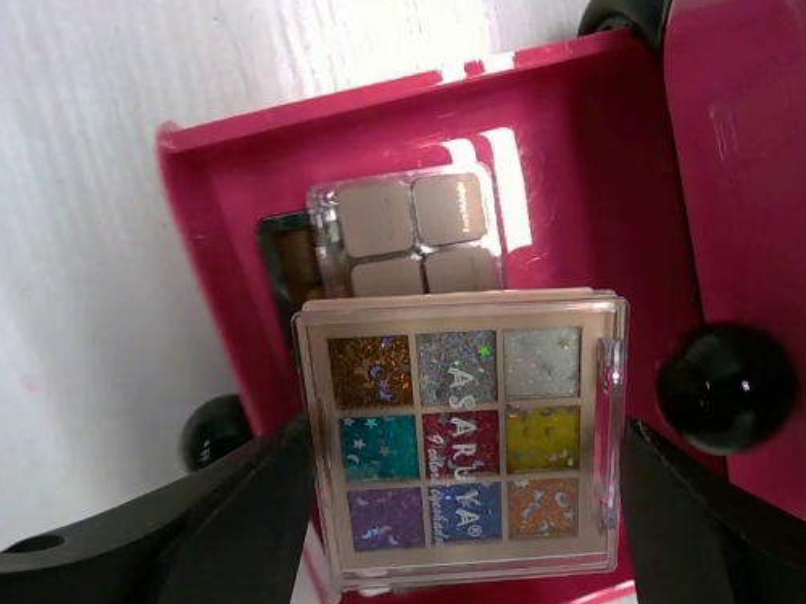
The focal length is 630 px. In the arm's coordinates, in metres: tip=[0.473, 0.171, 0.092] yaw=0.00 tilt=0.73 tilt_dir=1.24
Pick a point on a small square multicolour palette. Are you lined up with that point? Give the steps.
Small square multicolour palette: pixel (468, 409)
Spot straight below the gripper: (468, 432)
Error right in the picture ≈ -0.001 m
Error up in the picture ≈ 0.007 m
Picture right, in the arm's axes = (cos(yaw), sin(yaw)) = (cos(0.00), sin(0.00)) = (1.000, 0.000)
Picture up, in the arm's axes = (-sin(yaw), cos(yaw)) = (0.000, 1.000)
Move = error right × picture right + error up × picture up = -0.001 × (1.000, 0.000) + 0.007 × (0.000, 1.000) = (-0.001, 0.007) m
Goal = tip + move = (0.473, 0.171) + (-0.001, 0.007) = (0.472, 0.178) m
Distance to move = √((-0.001)² + 0.007²) = 0.007 m
Lined up (within 0.02 m)? 0.007 < 0.02, so yes
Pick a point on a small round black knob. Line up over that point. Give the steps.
Small round black knob: pixel (216, 429)
Spot straight below the gripper: (468, 432)
Error right in the picture ≈ -0.062 m
Error up in the picture ≈ -0.008 m
Picture right, in the arm's axes = (cos(yaw), sin(yaw)) = (cos(0.00), sin(0.00)) = (1.000, 0.000)
Picture up, in the arm's axes = (-sin(yaw), cos(yaw)) = (0.000, 1.000)
Move = error right × picture right + error up × picture up = -0.062 × (1.000, 0.000) + (-0.008) × (0.000, 1.000) = (-0.062, -0.008) m
Goal = tip + move = (0.473, 0.171) + (-0.062, -0.008) = (0.411, 0.163) m
Distance to move = √((-0.062)² + (-0.008)²) = 0.063 m
Lined up to begin with (within 0.02 m)? 0.063 ≥ 0.02, so no
